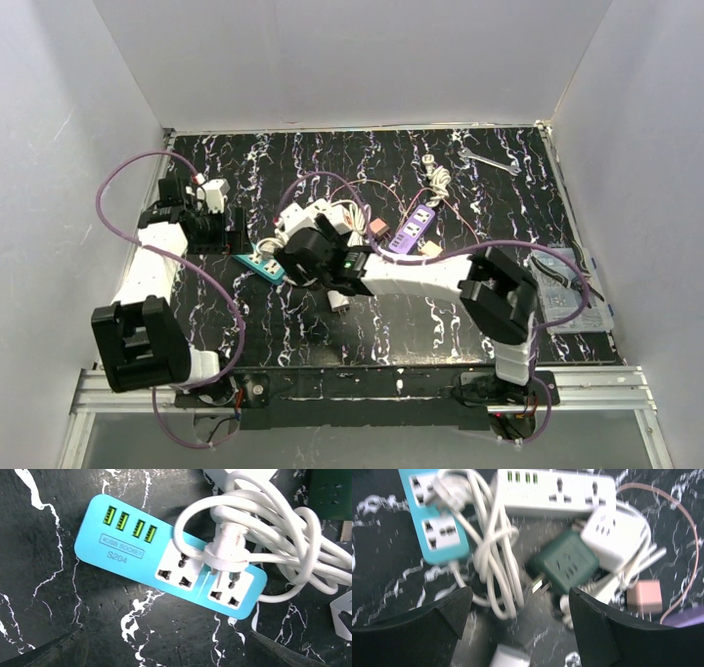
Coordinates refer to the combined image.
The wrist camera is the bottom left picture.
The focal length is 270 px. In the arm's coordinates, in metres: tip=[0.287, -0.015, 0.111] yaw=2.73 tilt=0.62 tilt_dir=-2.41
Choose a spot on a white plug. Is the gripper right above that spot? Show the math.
White plug: pixel (225, 546)
Where the gripper would land: (136, 591)
Offset right in the picture ≈ 0.050 m
Offset up in the picture ≈ 0.045 m
Picture right, in the arm's axes = (cos(yaw), sin(yaw)) = (cos(2.73), sin(2.73)) = (-0.916, 0.400)
Picture up, in the arm's axes = (-sin(yaw), cos(yaw)) = (-0.400, -0.916)
Move = offset right * picture right + offset up * picture up = 0.050 * (-0.916, 0.400) + 0.045 * (-0.400, -0.916) = (-0.064, -0.021) m
New position = tip + move = (0.287, -0.015) + (-0.064, -0.021) = (0.223, -0.036) m
Distance to move = sqrt((-0.064)^2 + (-0.021)^2) = 0.067 m
Lined up (within 0.02 m)? 0.067 >= 0.02, so no
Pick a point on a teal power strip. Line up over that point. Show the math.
Teal power strip: pixel (169, 574)
Where the gripper would land: (136, 591)
Offset right in the picture ≈ 0.022 m
Offset up in the picture ≈ 0.020 m
Picture right, in the arm's axes = (cos(yaw), sin(yaw)) = (cos(2.73), sin(2.73)) = (-0.916, 0.400)
Picture up, in the arm's axes = (-sin(yaw), cos(yaw)) = (-0.400, -0.916)
Move = offset right * picture right + offset up * picture up = 0.022 * (-0.916, 0.400) + 0.020 * (-0.400, -0.916) = (-0.028, -0.010) m
New position = tip + move = (0.287, -0.015) + (-0.028, -0.010) = (0.259, -0.025) m
Distance to move = sqrt((-0.028)^2 + (-0.010)^2) = 0.030 m
Already lined up (within 0.02 m)? 0.030 >= 0.02, so no
